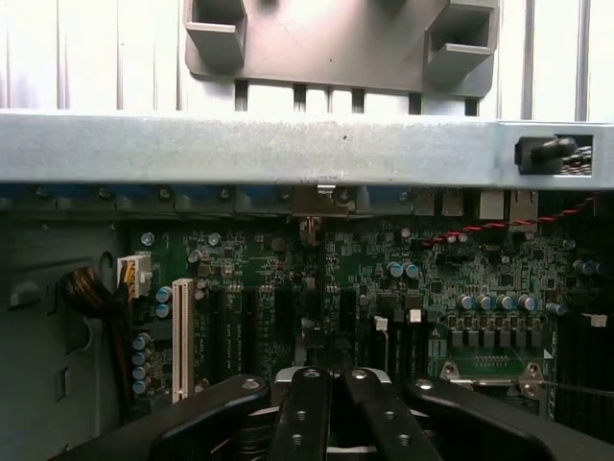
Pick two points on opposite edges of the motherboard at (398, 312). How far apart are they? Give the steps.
Real size ≈ 27.7 cm
Edges: (132, 311), (566, 314)
Apparent size = √((566 − 132)² + (314 − 311)²) = 434 px
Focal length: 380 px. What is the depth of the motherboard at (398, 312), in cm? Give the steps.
Distance = focal length × real size ÷ apparent size = 380 × 27.7 ÷ 434 = 24.3 cm
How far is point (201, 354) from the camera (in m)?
0.238
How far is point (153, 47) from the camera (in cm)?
25.3
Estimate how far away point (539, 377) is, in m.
0.245
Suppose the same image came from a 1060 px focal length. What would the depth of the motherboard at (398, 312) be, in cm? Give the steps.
Distance = focal length × real size ÷ apparent size = 1060 × 27.7 ÷ 434 = 67.7 cm
